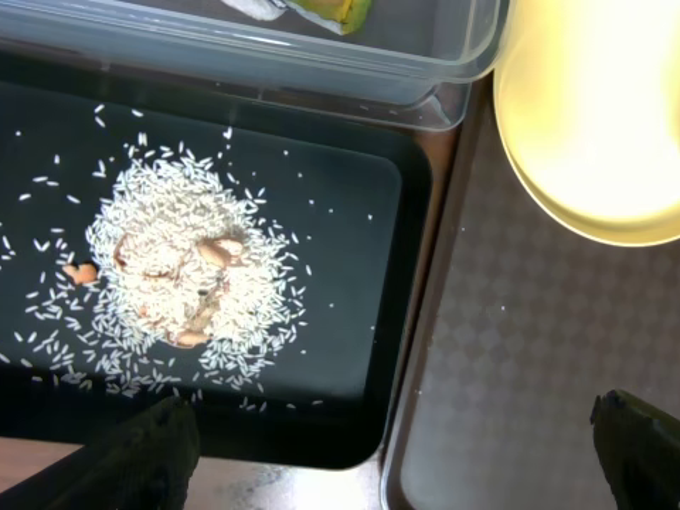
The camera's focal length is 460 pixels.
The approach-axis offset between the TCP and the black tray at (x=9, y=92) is 18.8 cm.
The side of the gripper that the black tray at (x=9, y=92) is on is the left.
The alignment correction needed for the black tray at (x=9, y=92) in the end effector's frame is 20.6 cm left and 4.3 cm up.
